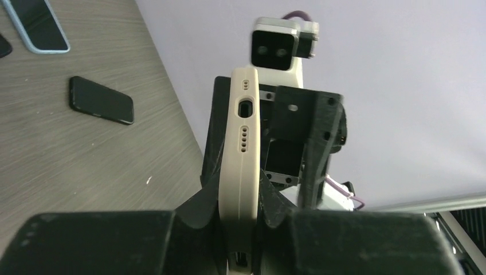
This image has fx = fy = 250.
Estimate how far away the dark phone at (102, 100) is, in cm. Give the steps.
Physical span ~ 14.7 cm
Endpoints: (69, 91), (133, 110)
Span in pixels = sqrt((133 - 69)**2 + (110 - 91)**2) = 67 px
Depth = focal length * physical span / span in pixels = 250 * 14.7 / 67 = 54.9 cm
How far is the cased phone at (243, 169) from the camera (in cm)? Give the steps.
Physical span ~ 1.3 cm
Endpoints: (220, 168), (259, 171)
Span in pixels = sqrt((259 - 220)**2 + (171 - 168)**2) = 39 px
Depth = focal length * physical span / span in pixels = 250 * 1.3 / 39 = 8.3 cm
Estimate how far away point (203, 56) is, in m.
0.799
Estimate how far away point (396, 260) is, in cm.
3.0
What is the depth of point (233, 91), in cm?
10.7
